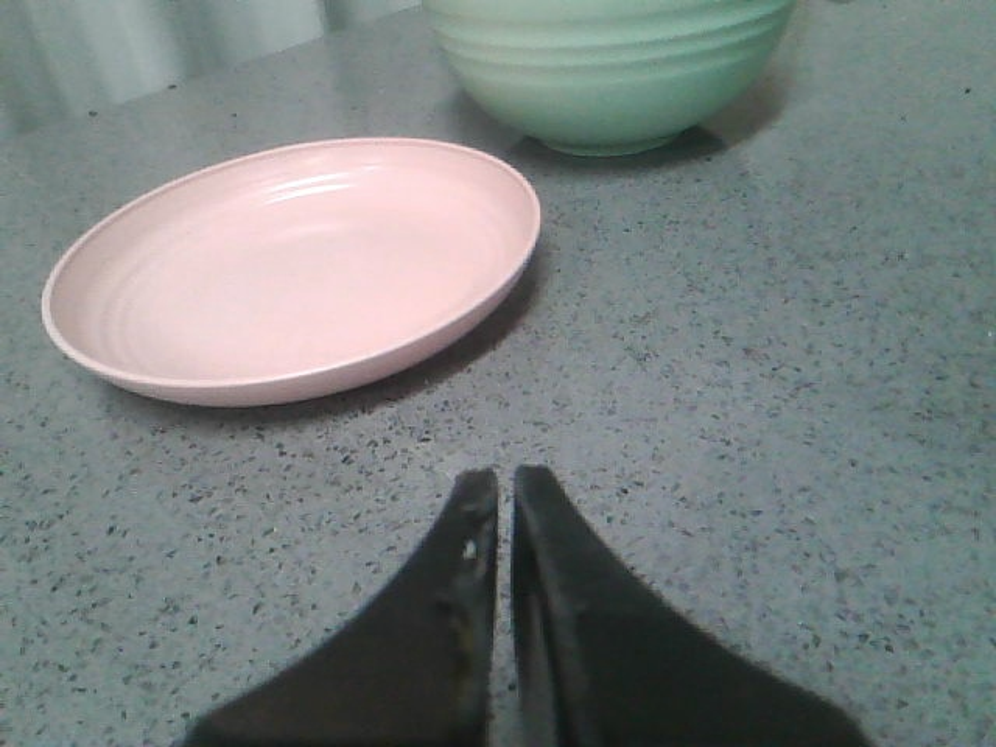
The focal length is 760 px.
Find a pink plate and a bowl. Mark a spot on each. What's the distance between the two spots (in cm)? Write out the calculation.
Pink plate: at (291, 273), depth ≈ 34.0 cm
Bowl: at (589, 77), depth ≈ 33.7 cm
Difference across the image ≈ 15.6 cm
Depth difference = 34.0 - 33.7 = 0.3 cm
Straight-line distance = sqrt(difference across the image^2 + depth difference^2) = sqrt(15.6^2 + 0.3^2) = 15.6 cm
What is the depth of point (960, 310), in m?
0.280
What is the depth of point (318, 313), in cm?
31.2
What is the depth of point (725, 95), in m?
0.367
